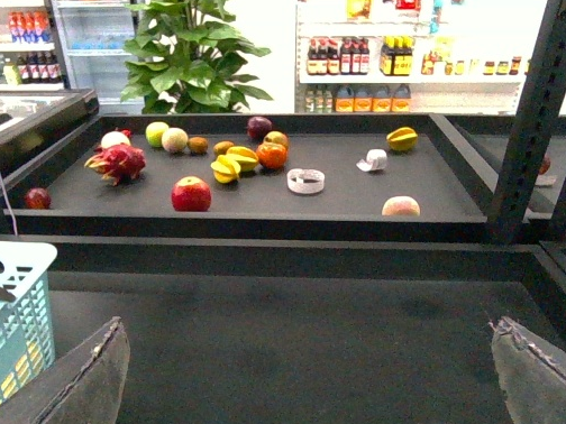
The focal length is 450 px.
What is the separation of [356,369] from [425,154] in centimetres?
86.6

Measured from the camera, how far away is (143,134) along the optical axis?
1558mm

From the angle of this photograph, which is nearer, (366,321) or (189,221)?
(366,321)

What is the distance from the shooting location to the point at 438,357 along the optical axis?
0.665 meters

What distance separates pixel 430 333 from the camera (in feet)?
2.317

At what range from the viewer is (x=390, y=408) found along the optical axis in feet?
1.927

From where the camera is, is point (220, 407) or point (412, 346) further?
point (412, 346)

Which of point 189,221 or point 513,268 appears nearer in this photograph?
point 513,268

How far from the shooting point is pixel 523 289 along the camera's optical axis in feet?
2.610

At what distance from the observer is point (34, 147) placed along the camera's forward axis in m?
1.230

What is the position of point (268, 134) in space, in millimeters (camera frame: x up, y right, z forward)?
(254, -47, 1472)

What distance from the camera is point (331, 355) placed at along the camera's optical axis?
2.194ft

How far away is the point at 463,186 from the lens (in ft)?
3.804

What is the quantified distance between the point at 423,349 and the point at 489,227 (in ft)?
0.997

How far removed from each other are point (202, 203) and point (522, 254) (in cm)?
65.8

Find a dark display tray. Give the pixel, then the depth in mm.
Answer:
(341, 191), 1141 mm

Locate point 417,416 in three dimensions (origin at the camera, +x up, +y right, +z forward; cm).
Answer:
(-26.8, 17.5, 57.8)

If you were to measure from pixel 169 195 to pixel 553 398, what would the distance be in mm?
1112
